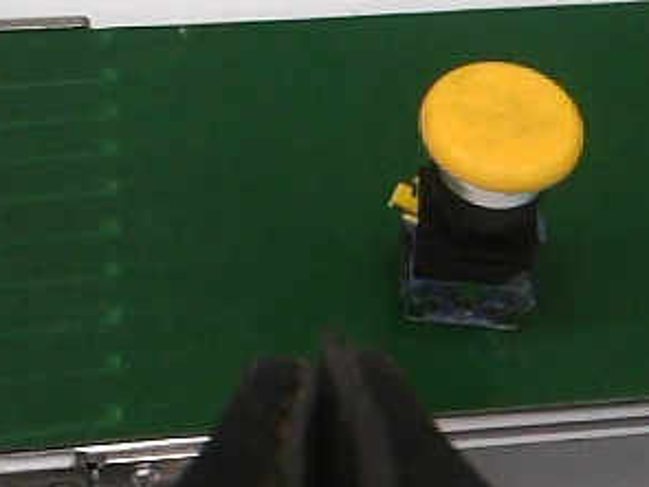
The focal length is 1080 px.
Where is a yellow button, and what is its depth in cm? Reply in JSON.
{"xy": [498, 126], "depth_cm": 25.6}
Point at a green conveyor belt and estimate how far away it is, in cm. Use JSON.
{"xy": [78, 221], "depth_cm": 32.1}
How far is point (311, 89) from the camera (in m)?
0.355
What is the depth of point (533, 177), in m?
0.251
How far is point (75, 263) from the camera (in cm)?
31.2
